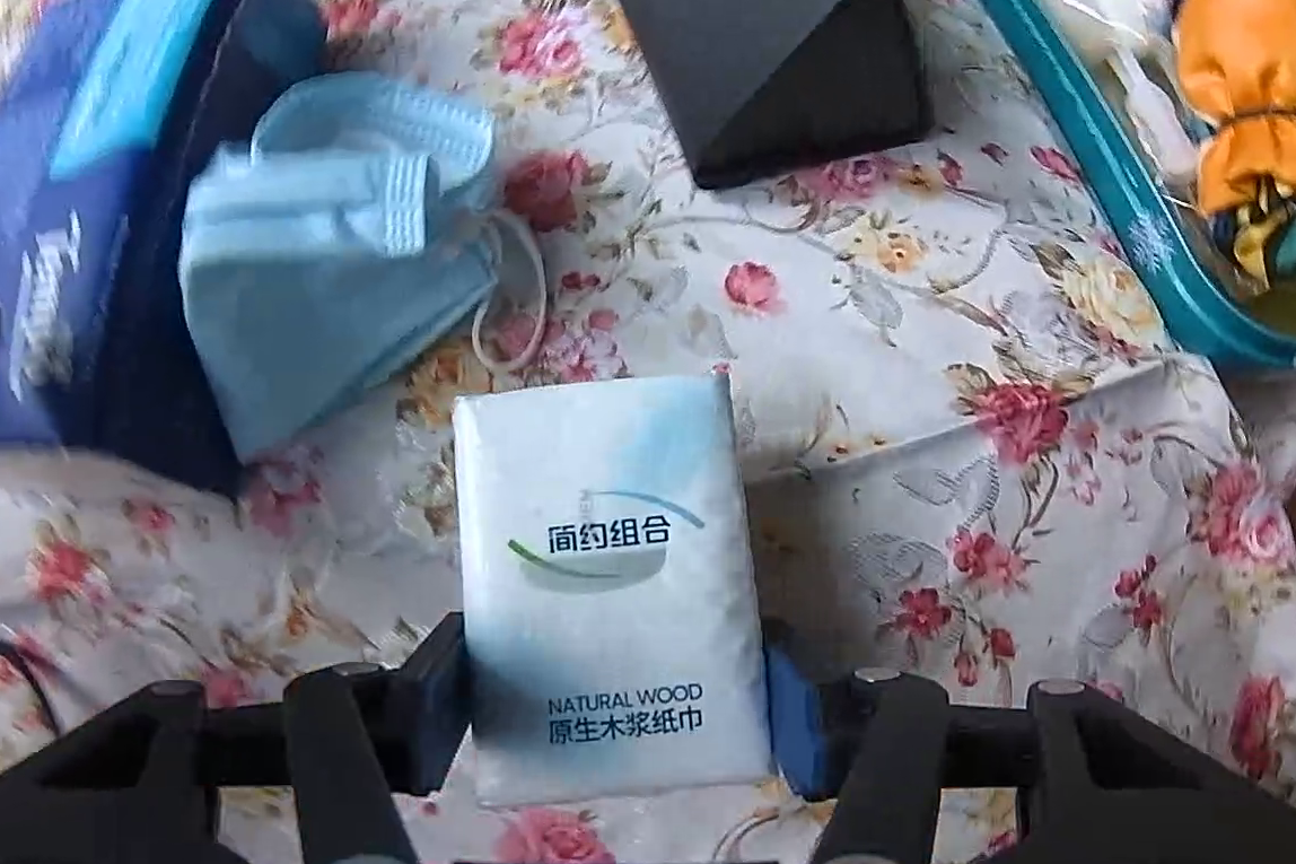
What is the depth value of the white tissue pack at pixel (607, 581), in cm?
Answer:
~13.1cm
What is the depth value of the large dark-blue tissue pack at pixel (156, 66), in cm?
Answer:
~16.9cm
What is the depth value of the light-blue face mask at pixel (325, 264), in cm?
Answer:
~16.2cm
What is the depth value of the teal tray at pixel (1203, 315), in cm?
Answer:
~16.8cm
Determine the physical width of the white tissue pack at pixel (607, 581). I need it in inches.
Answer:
~1.8in
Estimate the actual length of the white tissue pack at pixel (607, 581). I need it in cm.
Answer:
~6.7cm
